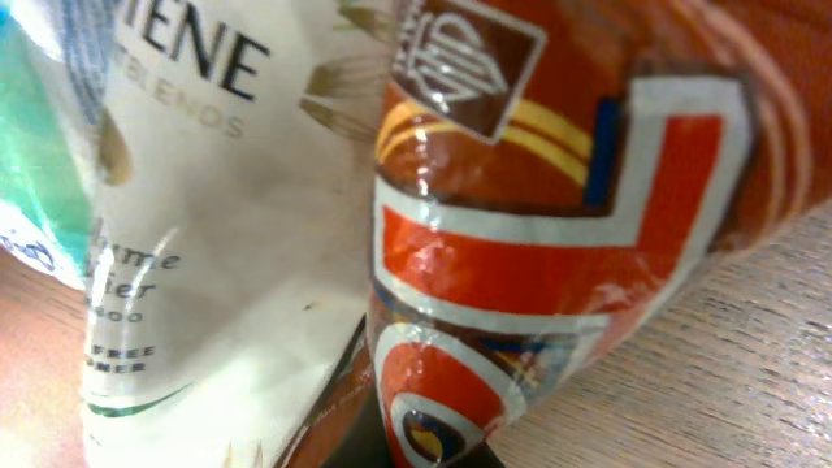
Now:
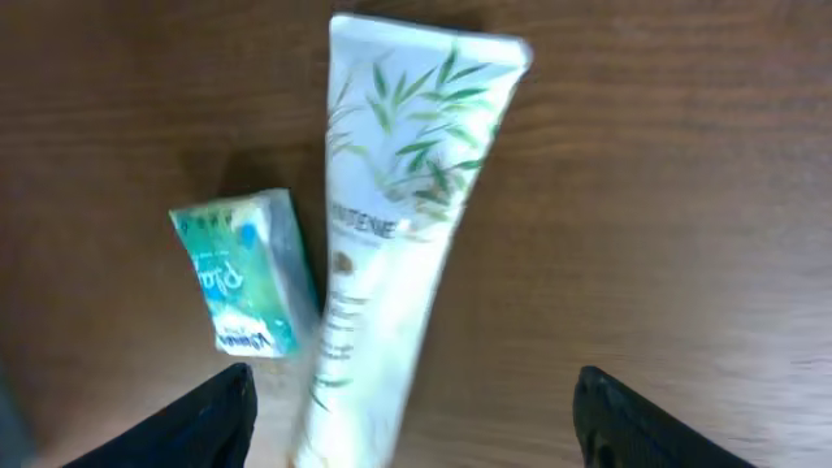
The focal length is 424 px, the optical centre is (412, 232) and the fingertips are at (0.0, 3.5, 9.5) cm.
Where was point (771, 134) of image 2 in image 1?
out of view
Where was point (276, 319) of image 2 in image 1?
[71, 229]
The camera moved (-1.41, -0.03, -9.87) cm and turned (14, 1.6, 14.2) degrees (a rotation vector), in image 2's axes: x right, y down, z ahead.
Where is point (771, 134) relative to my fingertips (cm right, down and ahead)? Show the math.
In image 1: out of view, so can't triangulate
Estimated depth ≈ 13.5 cm
Right of the camera ≈ 11.6 cm
Down from the camera ≈ -3.2 cm
From the fingertips = (right, down, depth) − fingertips = (11.6, -3.2, 13.5) − (0.0, 3.5, 9.5) = (11.6, -6.7, 4.0) cm
Between the fingers? no
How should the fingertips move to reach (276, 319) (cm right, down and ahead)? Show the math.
In image 1: (71, 229)
Lens distortion: small
With the camera's turn undone = (71, 229) rotated by (-14, -1.6, -14.2) degrees = (55, 428)
Shift in x = 55 − 276 = -221 px
Pixels from centre = 55 − 412 = -357 px
Depth = (focal length × move right − pixels from centre × move ahead) / shift = (424 × (-1.41) − (-357) × (-9.87)) / (-221) = (-597.84 − 3523.59) / (-221) = -4121.43 / (-221) = 18.6 cm
Right of the camera = (x − centre x) × depth / focal length = (276 − 412) × 18.6 / 424 = -6.0 cm
Down from the camera = (y − centre y) × depth / focal length = (319 − 232) × 18.6 / 424 = 3.8 cm
From the fingertips = (right, down, depth) − fingertips = (-6.0, 3.8, 18.6) − (0.0, 3.5, 9.5) = (-6.0, 0.3, 9.1) cm
Between the fingers? no
